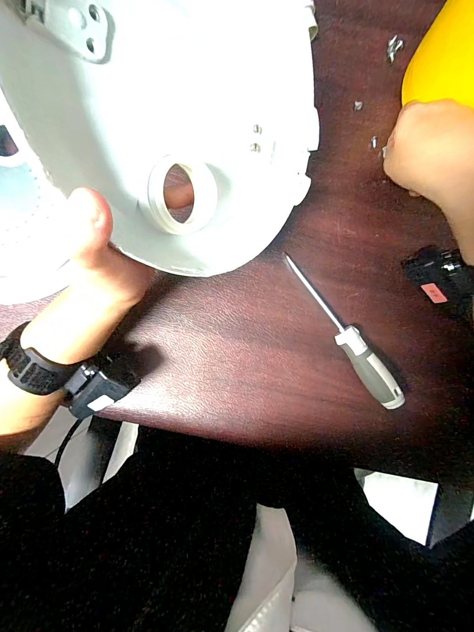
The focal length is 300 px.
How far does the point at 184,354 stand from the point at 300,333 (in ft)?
0.407

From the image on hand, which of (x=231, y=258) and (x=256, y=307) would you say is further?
(x=256, y=307)

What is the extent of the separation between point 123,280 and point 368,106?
1.103ft

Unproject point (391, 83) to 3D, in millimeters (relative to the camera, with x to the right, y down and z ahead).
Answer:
(172, -258, 329)

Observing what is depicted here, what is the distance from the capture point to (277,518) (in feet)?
0.694

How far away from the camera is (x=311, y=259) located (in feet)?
1.045

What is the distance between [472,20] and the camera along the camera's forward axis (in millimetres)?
225

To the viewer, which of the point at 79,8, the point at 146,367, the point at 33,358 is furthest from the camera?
the point at 146,367

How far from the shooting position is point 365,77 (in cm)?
33.3

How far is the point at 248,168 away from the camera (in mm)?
227

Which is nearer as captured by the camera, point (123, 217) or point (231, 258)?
point (123, 217)

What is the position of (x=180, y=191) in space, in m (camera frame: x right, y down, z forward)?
(-0.043, -0.095, 0.225)

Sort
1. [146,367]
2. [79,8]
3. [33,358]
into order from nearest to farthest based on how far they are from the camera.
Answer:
[79,8] → [33,358] → [146,367]

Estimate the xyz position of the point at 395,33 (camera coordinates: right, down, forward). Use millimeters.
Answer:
(177, -316, 331)

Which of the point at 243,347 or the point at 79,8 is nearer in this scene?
the point at 79,8

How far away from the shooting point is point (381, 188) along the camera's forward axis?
1.054 ft

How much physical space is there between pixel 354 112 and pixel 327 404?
1.056 feet

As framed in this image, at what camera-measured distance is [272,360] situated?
0.311 meters

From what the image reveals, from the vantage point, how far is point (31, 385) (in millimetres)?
228

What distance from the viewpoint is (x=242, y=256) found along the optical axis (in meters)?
0.222

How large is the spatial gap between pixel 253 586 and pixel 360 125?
41.7 centimetres

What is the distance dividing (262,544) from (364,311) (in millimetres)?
233

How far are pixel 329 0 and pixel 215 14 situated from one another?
24.3 centimetres
